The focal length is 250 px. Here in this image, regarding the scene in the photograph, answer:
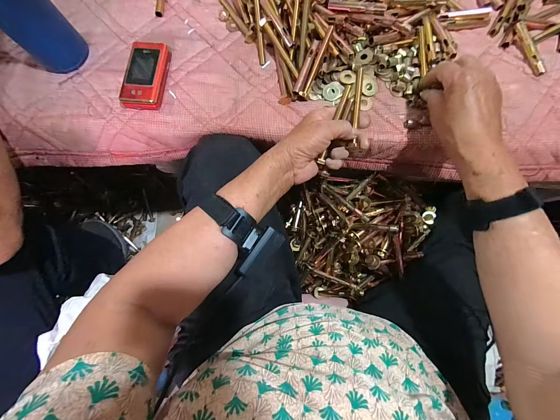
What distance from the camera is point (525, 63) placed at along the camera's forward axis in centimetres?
37.4

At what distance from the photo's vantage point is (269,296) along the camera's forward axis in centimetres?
37.0

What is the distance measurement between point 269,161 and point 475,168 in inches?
9.13

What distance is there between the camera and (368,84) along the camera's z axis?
0.367 m

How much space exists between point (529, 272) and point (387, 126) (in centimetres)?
23.6

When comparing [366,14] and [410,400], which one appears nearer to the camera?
[410,400]

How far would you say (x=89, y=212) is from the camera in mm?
811

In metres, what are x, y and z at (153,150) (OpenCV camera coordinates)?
(-0.209, -0.098, 0.407)

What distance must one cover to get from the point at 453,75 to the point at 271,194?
0.834 feet

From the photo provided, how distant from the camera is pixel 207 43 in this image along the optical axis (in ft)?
1.317

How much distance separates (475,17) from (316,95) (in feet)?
0.927

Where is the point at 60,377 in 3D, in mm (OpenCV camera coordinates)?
(-156, 119, 176)

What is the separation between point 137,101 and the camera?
0.365 m

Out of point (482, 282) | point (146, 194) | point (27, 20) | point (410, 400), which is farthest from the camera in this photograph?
point (146, 194)

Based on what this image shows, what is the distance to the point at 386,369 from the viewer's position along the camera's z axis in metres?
0.276

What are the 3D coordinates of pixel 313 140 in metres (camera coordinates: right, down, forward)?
(0.040, -0.083, 0.290)

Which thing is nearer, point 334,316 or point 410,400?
point 410,400

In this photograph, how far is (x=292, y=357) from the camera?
10.99 inches

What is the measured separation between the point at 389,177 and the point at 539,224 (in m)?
0.246

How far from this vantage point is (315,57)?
1.184ft

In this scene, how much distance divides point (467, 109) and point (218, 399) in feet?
1.270

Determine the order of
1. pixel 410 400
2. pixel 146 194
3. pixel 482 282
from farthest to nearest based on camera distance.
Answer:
pixel 146 194 → pixel 482 282 → pixel 410 400

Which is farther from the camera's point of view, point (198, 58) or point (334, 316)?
point (198, 58)
